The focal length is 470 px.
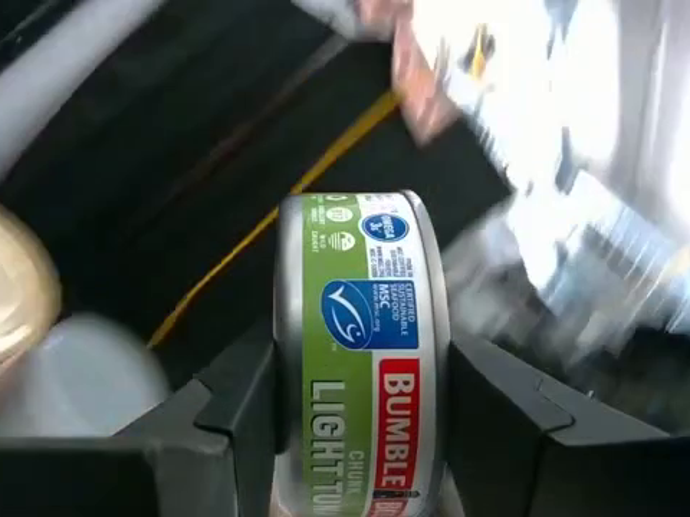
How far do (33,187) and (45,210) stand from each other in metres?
0.070

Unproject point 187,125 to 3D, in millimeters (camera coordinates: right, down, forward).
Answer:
(-396, -334, 1139)

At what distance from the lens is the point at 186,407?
63 mm

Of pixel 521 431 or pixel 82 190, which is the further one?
pixel 82 190

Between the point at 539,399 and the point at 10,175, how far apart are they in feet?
4.454

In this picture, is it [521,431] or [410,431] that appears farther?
[410,431]

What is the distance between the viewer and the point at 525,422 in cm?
6.4

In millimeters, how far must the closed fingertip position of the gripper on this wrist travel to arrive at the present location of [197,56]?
1146

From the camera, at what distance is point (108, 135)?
1120 mm

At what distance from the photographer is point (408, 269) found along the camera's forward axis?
0.295 feet

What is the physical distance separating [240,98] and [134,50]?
26.8 cm

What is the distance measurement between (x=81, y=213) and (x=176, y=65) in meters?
0.477

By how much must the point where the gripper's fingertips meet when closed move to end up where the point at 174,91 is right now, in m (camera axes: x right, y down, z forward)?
(-0.416, -0.428, 0.991)

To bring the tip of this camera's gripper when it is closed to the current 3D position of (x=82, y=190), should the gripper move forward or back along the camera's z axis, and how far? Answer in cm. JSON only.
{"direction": "forward", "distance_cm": 106.5}

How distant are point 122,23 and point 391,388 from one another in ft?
3.962

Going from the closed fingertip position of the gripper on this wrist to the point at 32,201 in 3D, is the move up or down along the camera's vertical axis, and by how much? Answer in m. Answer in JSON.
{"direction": "up", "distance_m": 0.170}

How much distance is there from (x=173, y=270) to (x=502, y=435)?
1.359m

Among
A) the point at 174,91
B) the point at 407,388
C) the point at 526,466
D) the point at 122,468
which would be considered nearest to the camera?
the point at 122,468

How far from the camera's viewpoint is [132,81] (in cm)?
107.6

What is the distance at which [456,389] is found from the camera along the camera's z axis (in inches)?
3.39

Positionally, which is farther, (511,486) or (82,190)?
(82,190)

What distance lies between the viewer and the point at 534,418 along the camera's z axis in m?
0.063

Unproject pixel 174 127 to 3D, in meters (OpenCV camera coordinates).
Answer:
(-0.429, -0.331, 1.138)

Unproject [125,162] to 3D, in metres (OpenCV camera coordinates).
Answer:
(-0.568, -0.248, 1.161)

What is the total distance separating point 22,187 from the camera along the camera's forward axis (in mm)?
1119

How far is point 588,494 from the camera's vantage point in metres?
0.052

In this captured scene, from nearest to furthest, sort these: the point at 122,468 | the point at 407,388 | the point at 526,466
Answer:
the point at 122,468 → the point at 526,466 → the point at 407,388
